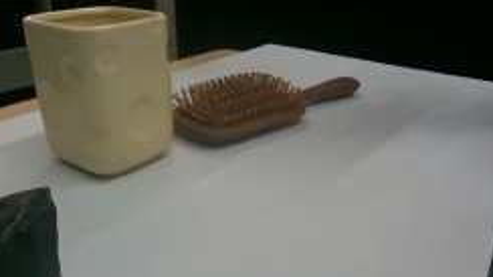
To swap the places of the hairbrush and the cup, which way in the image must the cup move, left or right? Right.
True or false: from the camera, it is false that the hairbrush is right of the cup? False.
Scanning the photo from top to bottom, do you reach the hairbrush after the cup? Yes.
